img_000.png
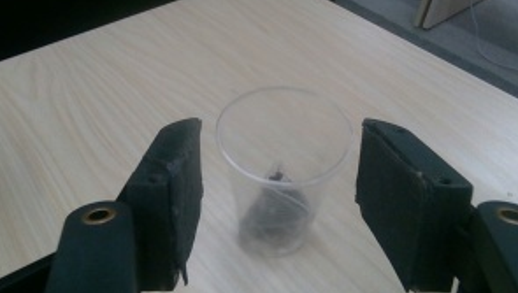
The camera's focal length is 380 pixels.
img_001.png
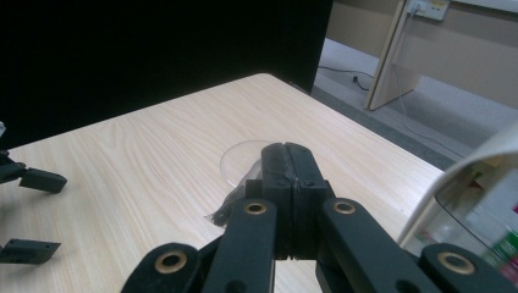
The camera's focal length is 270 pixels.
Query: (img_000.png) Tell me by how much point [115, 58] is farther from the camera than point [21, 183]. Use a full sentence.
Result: The distance from the camera to point [115, 58] exceeds that to point [21, 183] by 4.1 in.
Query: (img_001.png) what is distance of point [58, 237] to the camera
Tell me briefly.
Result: Measured from the camera, point [58, 237] is 11.2 in away.
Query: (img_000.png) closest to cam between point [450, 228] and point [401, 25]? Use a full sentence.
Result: Measured from the camera, the closer of point [450, 228] and point [401, 25] is point [450, 228].
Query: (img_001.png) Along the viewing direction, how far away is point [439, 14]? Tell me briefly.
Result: The image puts point [439, 14] at a depth of 47.1 in.
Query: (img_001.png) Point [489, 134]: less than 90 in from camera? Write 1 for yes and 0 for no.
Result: 1
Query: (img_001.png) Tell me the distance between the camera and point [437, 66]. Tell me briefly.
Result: In camera coordinates, point [437, 66] has a depth of 51.0 in.
